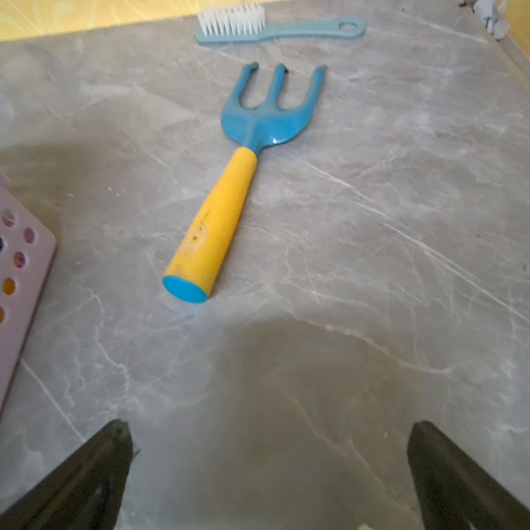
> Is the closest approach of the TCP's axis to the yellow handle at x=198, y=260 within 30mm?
No
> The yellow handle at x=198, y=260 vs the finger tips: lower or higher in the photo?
Higher
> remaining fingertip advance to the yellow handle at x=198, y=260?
8.0cm
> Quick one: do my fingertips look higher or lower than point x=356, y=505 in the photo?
Higher
